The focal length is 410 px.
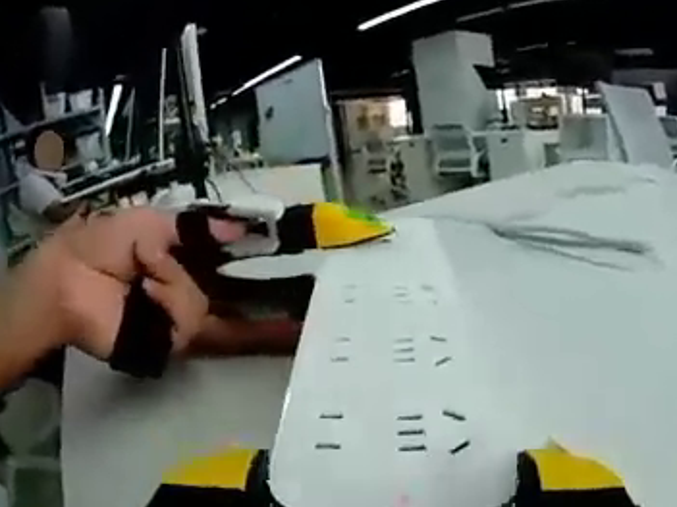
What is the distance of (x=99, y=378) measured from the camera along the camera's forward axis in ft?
0.818

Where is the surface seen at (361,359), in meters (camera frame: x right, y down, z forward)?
(0.008, 0.037, 0.140)

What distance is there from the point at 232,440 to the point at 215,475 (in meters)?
0.099

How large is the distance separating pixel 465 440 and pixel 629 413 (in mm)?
103

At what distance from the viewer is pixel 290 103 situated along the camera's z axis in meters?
2.568

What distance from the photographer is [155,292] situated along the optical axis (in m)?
0.213

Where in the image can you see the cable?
(558, 241)

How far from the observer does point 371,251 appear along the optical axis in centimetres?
25.6

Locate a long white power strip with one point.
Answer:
[404, 380]

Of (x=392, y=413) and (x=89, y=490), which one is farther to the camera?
(x=89, y=490)

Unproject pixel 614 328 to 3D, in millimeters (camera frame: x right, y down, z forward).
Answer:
(167, 45, 203)

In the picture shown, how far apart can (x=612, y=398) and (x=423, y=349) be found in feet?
0.328

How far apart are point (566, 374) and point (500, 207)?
41.9cm

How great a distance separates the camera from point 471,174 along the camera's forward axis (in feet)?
12.404

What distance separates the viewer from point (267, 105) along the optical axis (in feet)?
9.308

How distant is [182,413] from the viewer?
202 mm

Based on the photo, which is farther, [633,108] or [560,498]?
[633,108]

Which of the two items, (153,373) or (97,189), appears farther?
(97,189)

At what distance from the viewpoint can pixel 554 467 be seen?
77mm
